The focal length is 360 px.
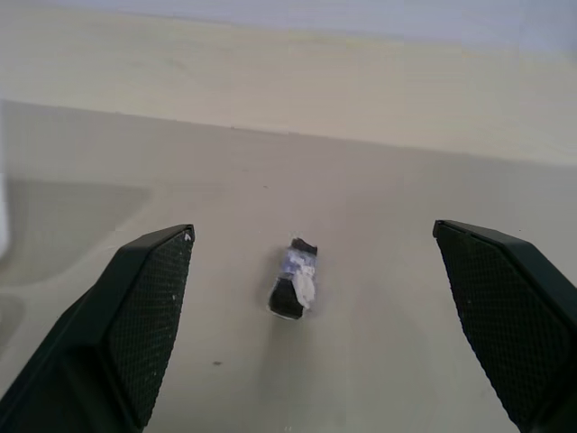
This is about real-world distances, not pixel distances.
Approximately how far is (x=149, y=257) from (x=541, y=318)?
0.075 m

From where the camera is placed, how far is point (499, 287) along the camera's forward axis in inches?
2.87

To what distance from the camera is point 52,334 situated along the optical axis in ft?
0.188

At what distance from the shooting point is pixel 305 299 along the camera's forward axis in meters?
0.167

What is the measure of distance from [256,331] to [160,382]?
0.090 meters

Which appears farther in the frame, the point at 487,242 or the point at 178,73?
the point at 178,73

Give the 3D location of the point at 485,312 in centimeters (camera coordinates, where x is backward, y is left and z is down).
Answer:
(-7.7, -4.4, 2.1)

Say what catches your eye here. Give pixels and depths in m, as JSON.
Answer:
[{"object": "small scrap", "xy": [294, 290], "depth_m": 0.168}]

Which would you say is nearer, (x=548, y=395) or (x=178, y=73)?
(x=548, y=395)

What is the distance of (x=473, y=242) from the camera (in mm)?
83

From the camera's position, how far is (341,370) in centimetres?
15.0

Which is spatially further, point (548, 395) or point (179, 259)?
point (179, 259)

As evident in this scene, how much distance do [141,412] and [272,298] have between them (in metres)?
0.102

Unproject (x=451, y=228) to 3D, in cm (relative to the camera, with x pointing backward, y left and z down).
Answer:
(-9.5, -4.5, 0.3)

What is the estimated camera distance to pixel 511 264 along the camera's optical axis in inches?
2.75

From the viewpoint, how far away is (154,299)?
7.4 centimetres

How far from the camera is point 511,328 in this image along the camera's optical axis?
0.226 feet
